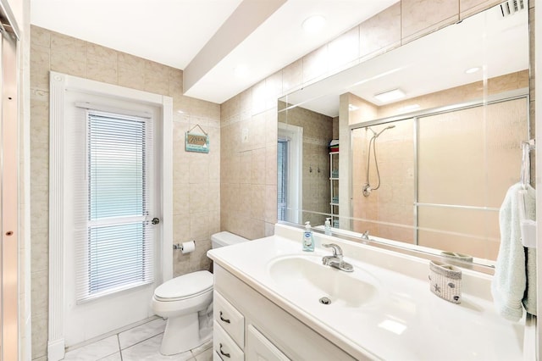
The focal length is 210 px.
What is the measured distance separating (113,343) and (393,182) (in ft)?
7.43

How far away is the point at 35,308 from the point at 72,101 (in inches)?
58.4

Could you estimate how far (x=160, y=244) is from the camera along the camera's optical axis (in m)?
1.95

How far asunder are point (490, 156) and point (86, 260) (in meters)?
2.50

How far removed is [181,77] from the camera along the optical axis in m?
2.04

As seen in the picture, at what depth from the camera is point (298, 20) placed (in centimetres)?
105

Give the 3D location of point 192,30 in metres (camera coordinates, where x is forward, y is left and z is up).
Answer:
(1.48, 0.55, 1.06)

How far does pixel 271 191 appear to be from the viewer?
5.48 feet

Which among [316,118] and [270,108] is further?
[270,108]

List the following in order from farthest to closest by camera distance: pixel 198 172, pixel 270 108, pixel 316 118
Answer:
pixel 198 172 > pixel 270 108 > pixel 316 118

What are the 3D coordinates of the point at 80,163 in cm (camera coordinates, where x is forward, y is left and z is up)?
(163, 148, 13)

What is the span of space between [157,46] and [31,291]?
1945 mm

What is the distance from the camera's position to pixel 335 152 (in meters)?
1.23

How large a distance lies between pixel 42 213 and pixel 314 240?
183cm

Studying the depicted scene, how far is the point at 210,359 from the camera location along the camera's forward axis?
1487 millimetres

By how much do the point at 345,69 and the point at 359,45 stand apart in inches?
4.8

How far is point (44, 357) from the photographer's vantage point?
1.43 metres

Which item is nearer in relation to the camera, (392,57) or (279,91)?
(392,57)

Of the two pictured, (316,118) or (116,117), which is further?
(116,117)

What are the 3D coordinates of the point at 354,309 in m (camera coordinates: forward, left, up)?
(0.67, -0.27, -0.41)

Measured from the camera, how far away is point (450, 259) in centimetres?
81

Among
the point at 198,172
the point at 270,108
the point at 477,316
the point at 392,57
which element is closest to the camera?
the point at 477,316

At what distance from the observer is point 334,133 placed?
1235 millimetres
